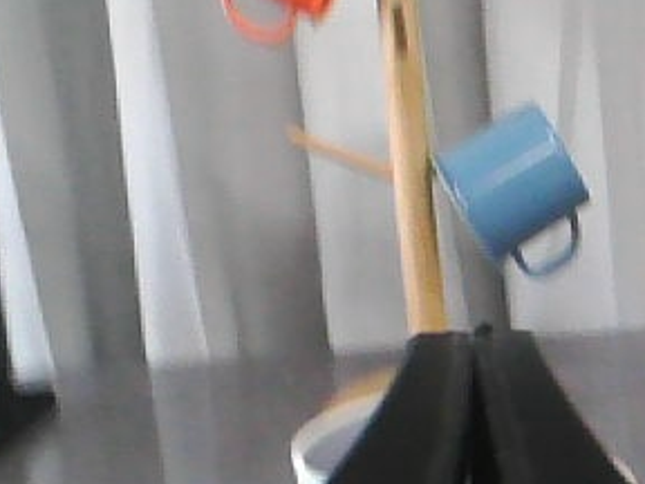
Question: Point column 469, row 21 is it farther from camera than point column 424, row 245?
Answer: yep

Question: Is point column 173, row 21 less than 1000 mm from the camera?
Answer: yep

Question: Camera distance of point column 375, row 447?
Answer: approximately 90 mm

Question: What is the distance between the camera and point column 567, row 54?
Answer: approximately 720 mm

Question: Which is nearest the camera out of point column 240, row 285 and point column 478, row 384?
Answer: point column 478, row 384

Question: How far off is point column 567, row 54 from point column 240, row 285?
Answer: approximately 300 mm

